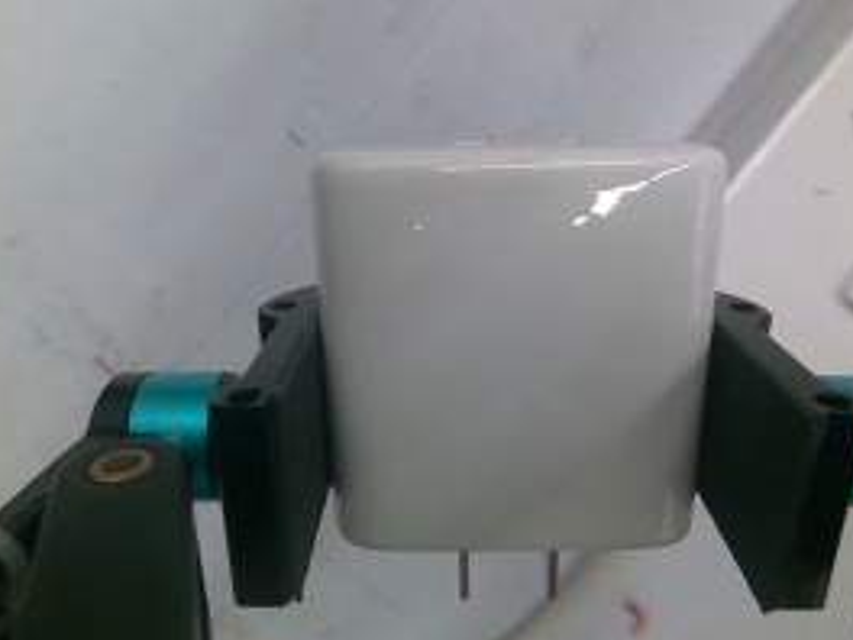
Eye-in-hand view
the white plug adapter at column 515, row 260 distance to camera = 8.4 cm
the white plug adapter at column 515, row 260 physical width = 4.8 cm
